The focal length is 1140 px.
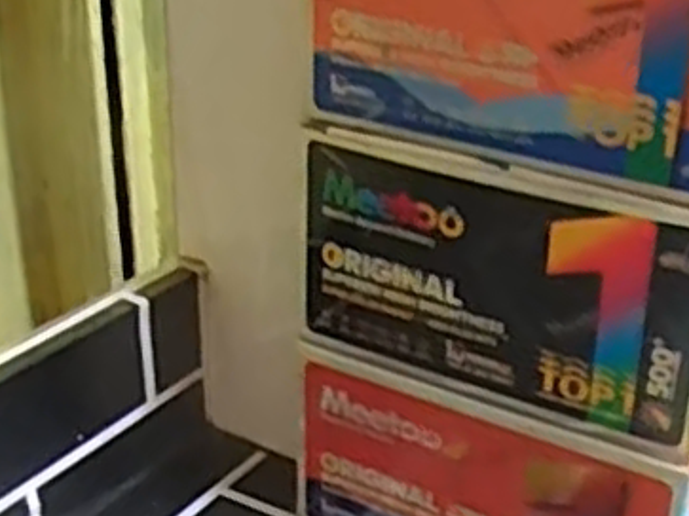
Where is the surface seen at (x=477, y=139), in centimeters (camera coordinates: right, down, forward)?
(4.8, -4.3, 41.3)

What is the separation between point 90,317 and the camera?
51.7 cm

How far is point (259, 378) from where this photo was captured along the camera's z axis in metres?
0.61

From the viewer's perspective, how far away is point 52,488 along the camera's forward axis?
1.695 ft

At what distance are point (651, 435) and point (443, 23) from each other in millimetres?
167

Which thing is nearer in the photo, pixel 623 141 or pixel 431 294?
pixel 623 141

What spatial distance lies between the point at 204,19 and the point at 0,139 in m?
0.51

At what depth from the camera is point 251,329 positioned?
0.61m

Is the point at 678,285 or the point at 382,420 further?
the point at 382,420

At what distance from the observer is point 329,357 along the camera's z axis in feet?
1.58

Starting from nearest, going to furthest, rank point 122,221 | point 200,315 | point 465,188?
point 465,188
point 200,315
point 122,221

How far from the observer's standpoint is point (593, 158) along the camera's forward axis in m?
0.39

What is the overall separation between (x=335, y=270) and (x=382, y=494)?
4.11 inches

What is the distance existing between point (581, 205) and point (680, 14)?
74mm

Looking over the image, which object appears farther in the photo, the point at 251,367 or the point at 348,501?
the point at 251,367

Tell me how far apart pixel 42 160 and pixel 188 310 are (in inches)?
20.16

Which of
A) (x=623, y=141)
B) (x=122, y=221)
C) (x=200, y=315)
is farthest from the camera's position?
(x=122, y=221)

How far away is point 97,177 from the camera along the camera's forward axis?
3.028 feet

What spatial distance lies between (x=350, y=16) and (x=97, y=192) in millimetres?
538

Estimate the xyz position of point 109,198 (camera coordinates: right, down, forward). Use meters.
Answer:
(-0.190, -0.048, 0.935)

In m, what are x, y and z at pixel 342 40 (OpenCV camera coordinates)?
(-0.001, -0.082, 0.432)

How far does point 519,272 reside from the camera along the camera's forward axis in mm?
413

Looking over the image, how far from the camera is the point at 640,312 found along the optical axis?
392 millimetres
